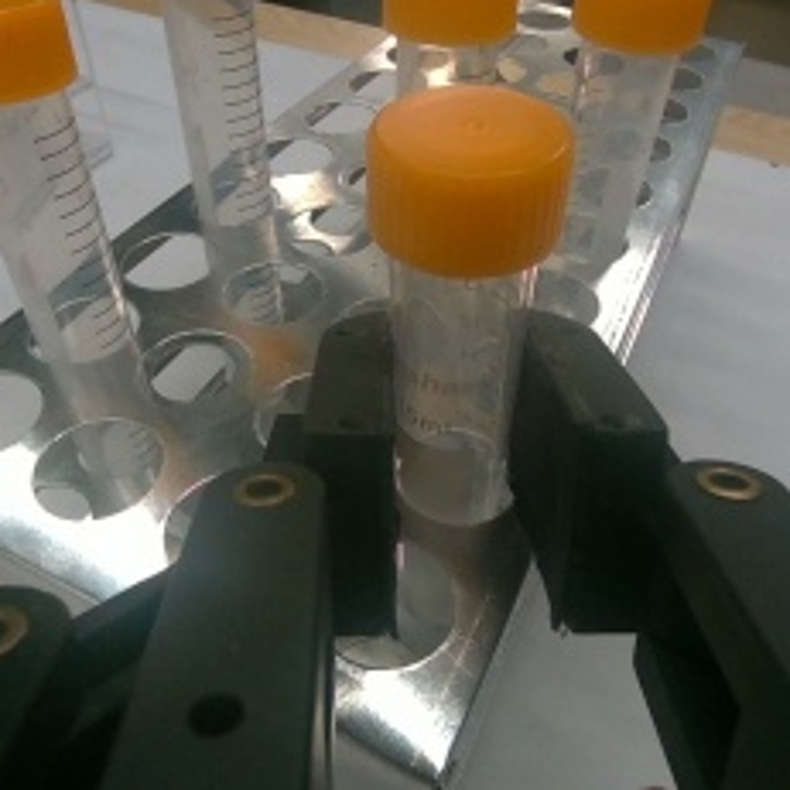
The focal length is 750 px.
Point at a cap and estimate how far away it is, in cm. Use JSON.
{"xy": [637, 11], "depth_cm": 11.3}
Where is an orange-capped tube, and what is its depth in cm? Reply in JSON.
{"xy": [466, 162], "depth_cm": 6.1}
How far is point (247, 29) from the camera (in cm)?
13.6
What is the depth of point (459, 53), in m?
0.115
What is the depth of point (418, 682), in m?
0.090
